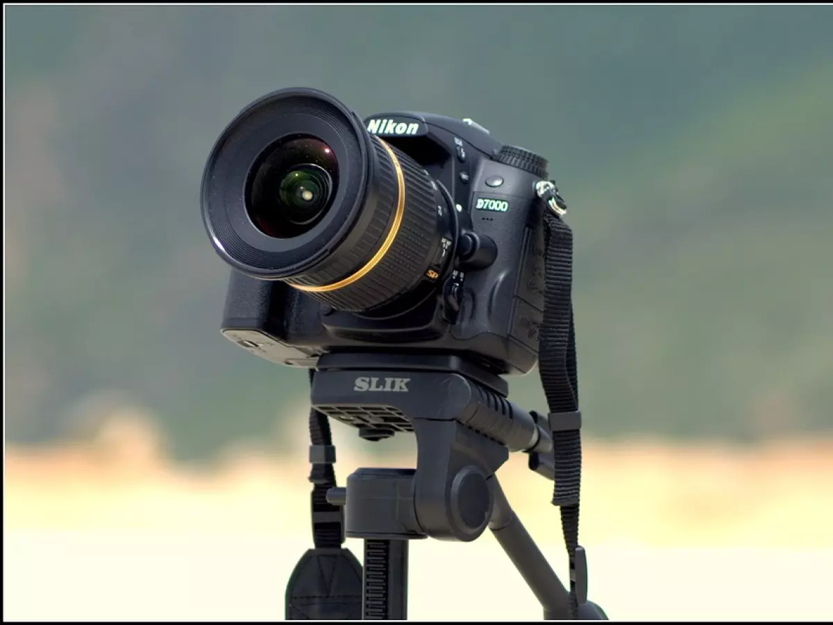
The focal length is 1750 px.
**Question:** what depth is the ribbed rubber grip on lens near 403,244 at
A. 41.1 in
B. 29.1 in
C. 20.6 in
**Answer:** B. 29.1 in

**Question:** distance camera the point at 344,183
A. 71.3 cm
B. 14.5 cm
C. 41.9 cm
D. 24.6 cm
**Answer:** A. 71.3 cm

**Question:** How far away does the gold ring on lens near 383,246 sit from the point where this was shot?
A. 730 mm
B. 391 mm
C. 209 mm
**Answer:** A. 730 mm

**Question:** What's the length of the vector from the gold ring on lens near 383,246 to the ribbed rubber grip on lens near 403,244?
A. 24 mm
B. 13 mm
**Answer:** B. 13 mm

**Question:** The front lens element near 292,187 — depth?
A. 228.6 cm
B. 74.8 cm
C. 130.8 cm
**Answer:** B. 74.8 cm

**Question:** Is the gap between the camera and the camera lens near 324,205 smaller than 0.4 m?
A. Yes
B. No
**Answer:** B. No

